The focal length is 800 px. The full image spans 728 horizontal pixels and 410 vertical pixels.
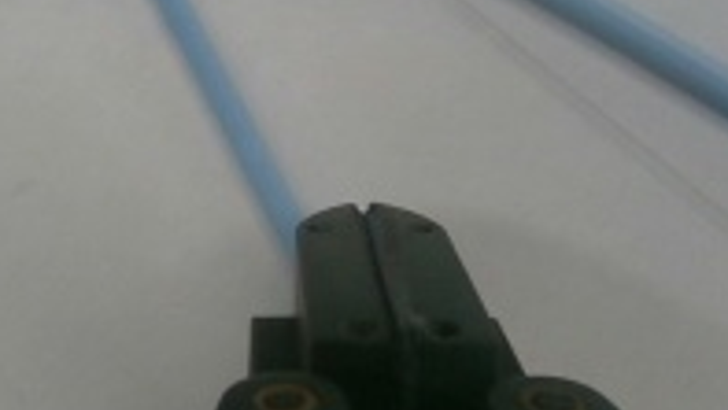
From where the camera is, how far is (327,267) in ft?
0.283

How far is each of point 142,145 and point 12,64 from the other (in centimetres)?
2.9

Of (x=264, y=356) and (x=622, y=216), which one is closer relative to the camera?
(x=264, y=356)

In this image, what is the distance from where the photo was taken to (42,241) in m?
0.123

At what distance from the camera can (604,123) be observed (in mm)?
119

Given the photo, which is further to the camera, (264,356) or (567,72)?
(567,72)

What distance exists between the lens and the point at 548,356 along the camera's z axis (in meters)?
0.111

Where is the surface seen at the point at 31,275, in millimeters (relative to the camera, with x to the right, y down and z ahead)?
(-53, 11, 122)

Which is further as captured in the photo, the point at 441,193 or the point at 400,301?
the point at 441,193

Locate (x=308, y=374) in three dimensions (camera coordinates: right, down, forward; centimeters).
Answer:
(-0.5, 1.6, 7.3)

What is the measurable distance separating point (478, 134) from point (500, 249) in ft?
0.057

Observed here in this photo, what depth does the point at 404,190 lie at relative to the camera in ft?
0.392

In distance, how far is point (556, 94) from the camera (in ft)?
0.397

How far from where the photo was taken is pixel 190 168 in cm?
12.4

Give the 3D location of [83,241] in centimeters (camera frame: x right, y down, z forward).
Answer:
(-4.4, 0.6, 12.2)

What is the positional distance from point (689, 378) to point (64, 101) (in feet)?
0.336

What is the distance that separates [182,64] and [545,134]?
5.7 cm

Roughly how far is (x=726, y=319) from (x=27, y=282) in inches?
3.99

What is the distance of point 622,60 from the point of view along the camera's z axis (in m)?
0.121

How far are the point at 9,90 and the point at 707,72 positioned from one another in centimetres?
10.9

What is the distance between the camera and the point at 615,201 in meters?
0.116
